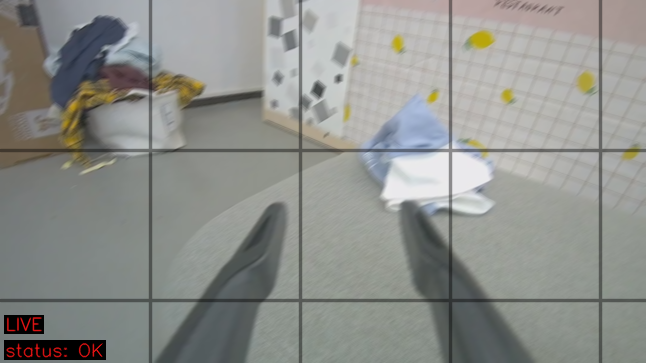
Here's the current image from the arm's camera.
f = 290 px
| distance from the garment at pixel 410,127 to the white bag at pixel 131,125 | 113.9 centimeters |
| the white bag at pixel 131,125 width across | 22.3 centimeters |
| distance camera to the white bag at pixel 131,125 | 108.7 centimeters |
